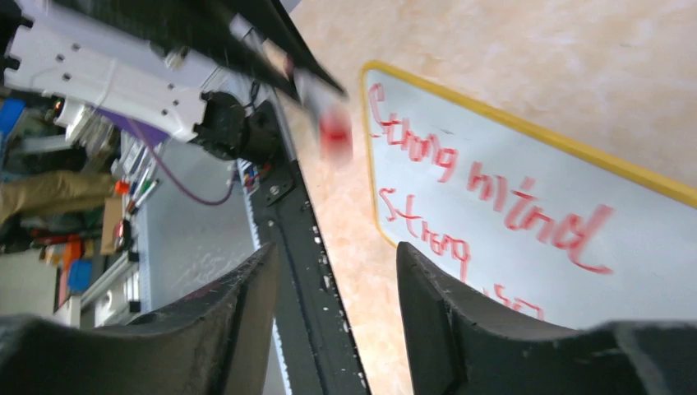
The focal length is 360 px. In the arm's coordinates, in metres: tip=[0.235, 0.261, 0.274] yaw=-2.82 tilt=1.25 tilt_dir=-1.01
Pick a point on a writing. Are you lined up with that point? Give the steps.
Writing: pixel (422, 148)
Spot straight below the gripper: (496, 285)
Offset right in the picture ≈ -0.009 m
Offset up in the picture ≈ 0.096 m
Picture right, in the arm's axes = (cos(yaw), sin(yaw)) = (cos(-2.82), sin(-2.82)) = (-0.949, -0.316)
Picture up, in the arm's axes = (-sin(yaw), cos(yaw)) = (0.316, -0.949)
Move = offset right · picture right + offset up · picture up = -0.009 · (-0.949, -0.316) + 0.096 · (0.316, -0.949) = (0.039, -0.088) m
Goal = tip + move = (0.235, 0.261) + (0.039, -0.088) = (0.274, 0.173) m
Distance to move = √(0.039² + (-0.088)²) = 0.096 m
Lined up (within 0.02 m)? 0.096 ≥ 0.02, so no
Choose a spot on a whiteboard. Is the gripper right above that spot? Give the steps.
Whiteboard: pixel (555, 225)
Spot straight below the gripper: (496, 285)
Offset right in the picture ≈ 0.072 m
Offset up in the picture ≈ 0.022 m
Picture right, in the arm's axes = (cos(yaw), sin(yaw)) = (cos(-2.82), sin(-2.82)) = (-0.949, -0.316)
Picture up, in the arm's axes = (-sin(yaw), cos(yaw)) = (0.316, -0.949)
Move = offset right · picture right + offset up · picture up = 0.072 · (-0.949, -0.316) + 0.022 · (0.316, -0.949) = (-0.061, -0.044) m
Goal = tip + move = (0.235, 0.261) + (-0.061, -0.044) = (0.174, 0.217) m
Distance to move = √((-0.061)² + (-0.044)²) = 0.075 m
Lined up (within 0.02 m)? 0.075 ≥ 0.02, so no
